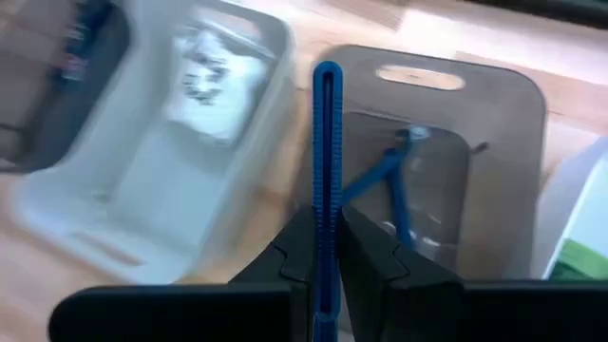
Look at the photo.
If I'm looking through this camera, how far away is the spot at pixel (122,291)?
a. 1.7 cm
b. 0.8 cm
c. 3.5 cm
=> c
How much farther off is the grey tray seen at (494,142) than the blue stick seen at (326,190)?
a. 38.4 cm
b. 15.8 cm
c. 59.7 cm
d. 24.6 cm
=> b
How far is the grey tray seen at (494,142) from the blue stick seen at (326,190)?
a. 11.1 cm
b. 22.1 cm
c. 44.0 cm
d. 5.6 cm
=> b
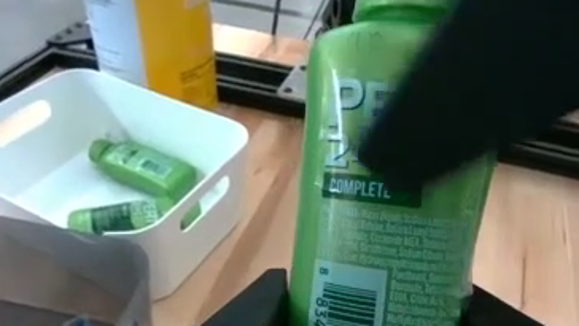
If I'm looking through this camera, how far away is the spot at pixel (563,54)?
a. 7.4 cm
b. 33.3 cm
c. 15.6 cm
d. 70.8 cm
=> a
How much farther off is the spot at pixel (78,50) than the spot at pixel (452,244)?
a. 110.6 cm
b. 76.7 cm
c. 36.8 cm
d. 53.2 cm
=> d
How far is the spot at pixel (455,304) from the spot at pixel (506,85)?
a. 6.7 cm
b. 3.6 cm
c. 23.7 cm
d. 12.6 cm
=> b
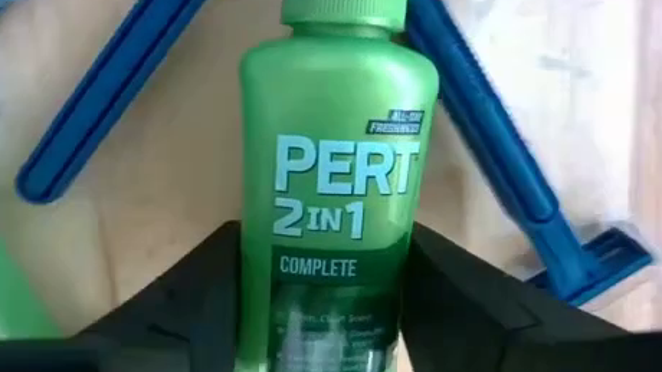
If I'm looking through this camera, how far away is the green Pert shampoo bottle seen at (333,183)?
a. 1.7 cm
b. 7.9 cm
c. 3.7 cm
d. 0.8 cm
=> b
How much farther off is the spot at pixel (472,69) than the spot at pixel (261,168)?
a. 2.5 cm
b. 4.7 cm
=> a
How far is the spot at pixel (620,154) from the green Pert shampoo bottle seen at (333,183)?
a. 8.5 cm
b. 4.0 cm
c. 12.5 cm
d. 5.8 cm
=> a
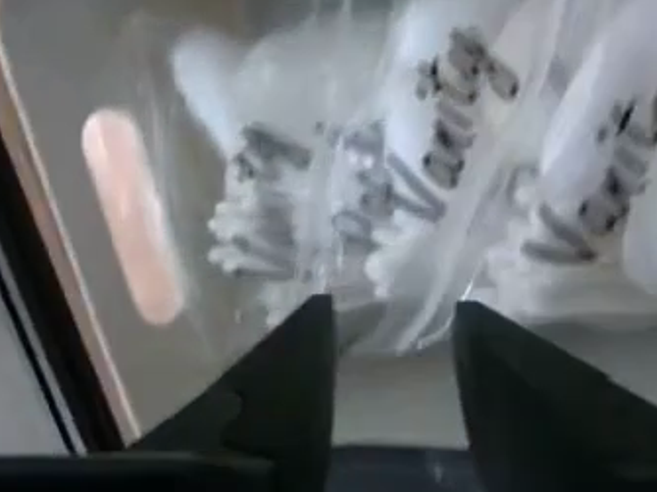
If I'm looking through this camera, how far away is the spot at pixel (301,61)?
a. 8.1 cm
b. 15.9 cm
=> b
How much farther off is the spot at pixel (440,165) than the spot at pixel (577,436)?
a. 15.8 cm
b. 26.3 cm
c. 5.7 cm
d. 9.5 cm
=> d
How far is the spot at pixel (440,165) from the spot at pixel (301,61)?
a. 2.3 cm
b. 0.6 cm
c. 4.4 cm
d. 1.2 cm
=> c
